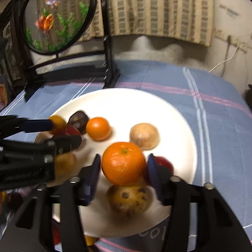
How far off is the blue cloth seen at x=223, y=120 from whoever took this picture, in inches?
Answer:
7.5 in, roughly.
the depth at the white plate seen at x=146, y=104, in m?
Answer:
0.221 m, roughly.
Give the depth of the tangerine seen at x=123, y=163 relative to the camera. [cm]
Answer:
Somewhere near 9.1 cm.
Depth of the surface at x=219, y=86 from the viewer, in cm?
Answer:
That's 27.6 cm.
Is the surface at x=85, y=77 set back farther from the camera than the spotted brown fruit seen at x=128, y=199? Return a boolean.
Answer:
True
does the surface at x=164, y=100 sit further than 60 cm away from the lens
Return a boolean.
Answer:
False
